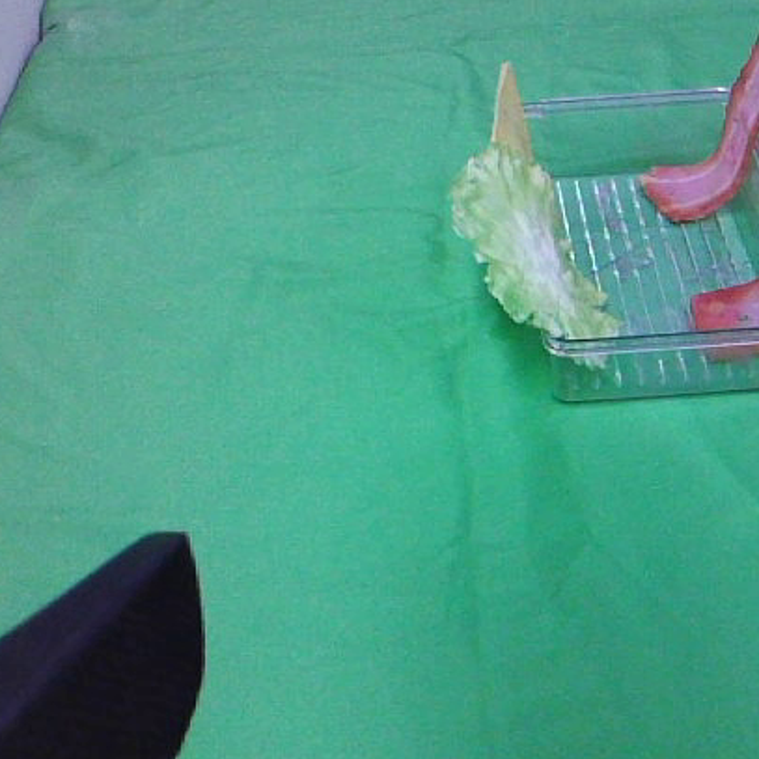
As far as I can tell, the bacon strip at (690,191) is 0.537m from the camera.
The forward offset of the lettuce at (504,202) from the gripper's fingertips along the tool axis is 0.332m.
The lateral shift required before the jaws line up with the bacon strip at (690,191) is 0.123m to the right.
